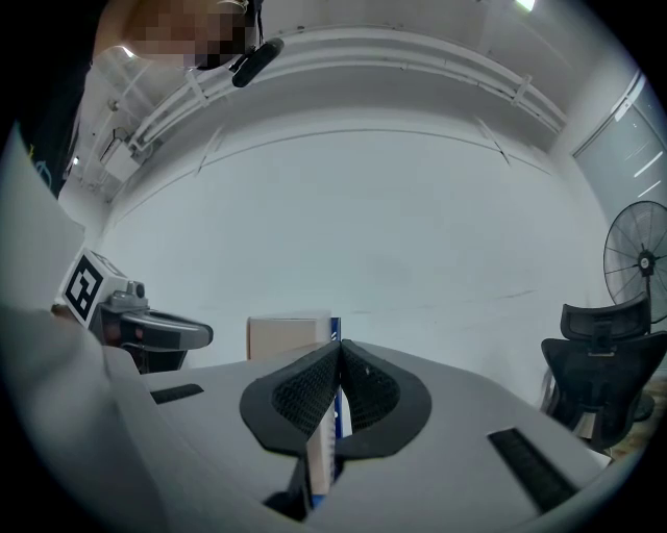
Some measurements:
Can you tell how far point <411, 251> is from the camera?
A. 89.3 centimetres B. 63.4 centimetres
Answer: B
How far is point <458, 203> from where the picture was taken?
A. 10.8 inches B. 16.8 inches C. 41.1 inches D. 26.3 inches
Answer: D
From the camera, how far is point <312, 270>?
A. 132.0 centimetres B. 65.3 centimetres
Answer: B
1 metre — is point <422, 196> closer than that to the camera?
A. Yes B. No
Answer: A
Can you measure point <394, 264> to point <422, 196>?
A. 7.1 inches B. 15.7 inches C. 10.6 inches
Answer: B
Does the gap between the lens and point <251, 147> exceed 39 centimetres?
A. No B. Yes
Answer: B
